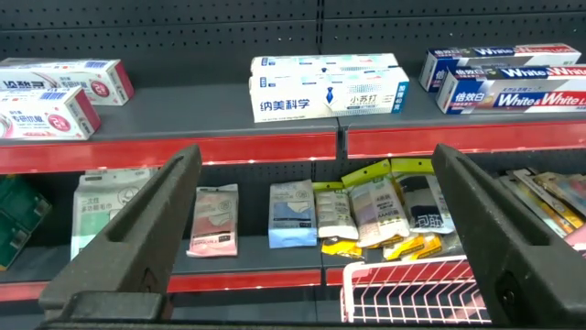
How far off is point x=507, y=40 from whoever took this picture? Tell me briefly.
Answer:
62.8 cm from the camera.
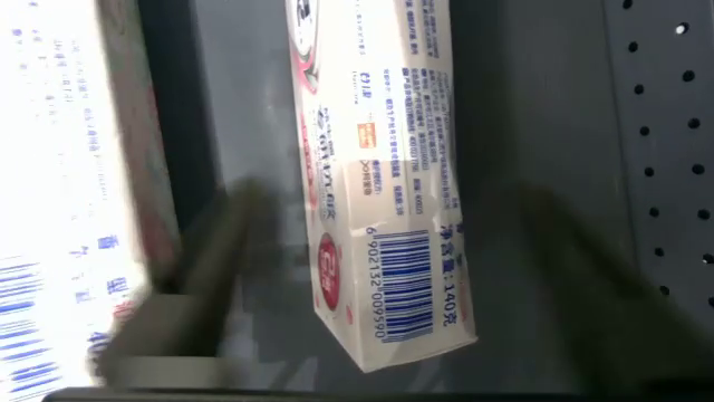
How far off is point x=259, y=51 from whoever took this picture? Tell me briefly.
Answer:
16.4 cm from the camera.
